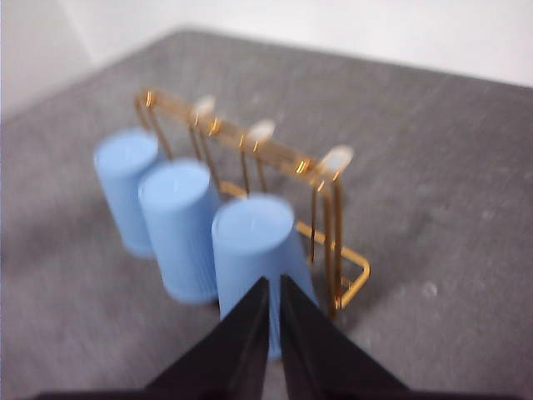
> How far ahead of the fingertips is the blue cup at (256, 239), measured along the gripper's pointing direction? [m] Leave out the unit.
0.111
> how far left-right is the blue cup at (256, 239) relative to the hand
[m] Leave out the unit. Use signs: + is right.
-0.012
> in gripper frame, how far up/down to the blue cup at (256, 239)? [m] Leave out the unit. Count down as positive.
0.039
